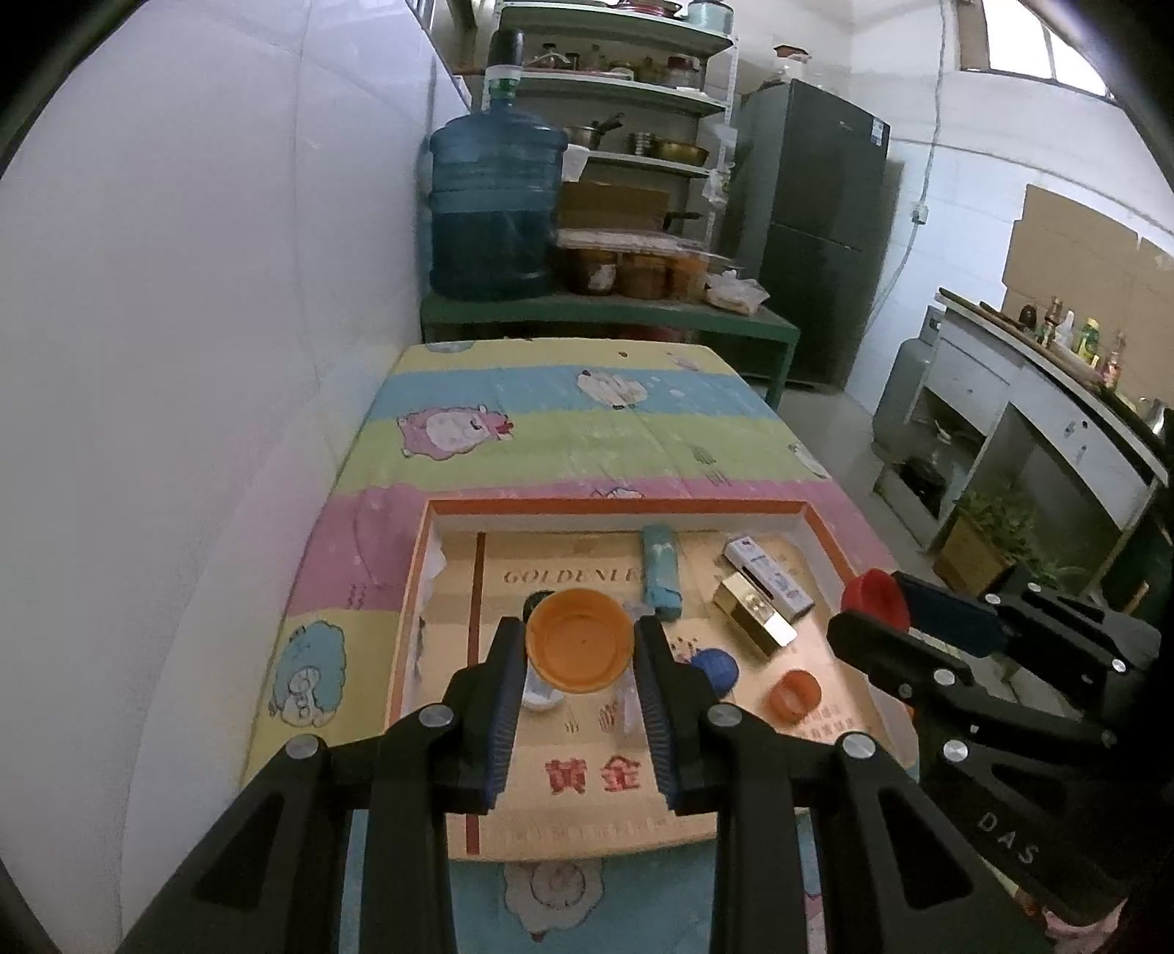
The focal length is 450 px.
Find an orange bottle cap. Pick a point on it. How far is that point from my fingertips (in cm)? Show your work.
Where the fingertips would meet: pixel (580, 629), depth ~ 13.1 cm
Orange bottle cap: pixel (580, 637), depth ~ 12.4 cm
Forward = object depth - fingertip depth = 12.4 - 13.1 = -0.7 cm
Right of the fingertips ~ 0.0 cm
Down from the fingertips ~ 0.1 cm
Straight-line distance = sqrt(forward**2 + right**2 + down**2) = sqrt((-0.7)**2 + 0.0**2 + 0.1**2) = 0.7 cm
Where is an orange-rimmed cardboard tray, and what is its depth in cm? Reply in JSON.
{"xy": [580, 793], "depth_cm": 19.2}
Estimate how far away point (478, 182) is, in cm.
65.1
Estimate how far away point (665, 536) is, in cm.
32.2
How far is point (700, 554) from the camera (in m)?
0.330
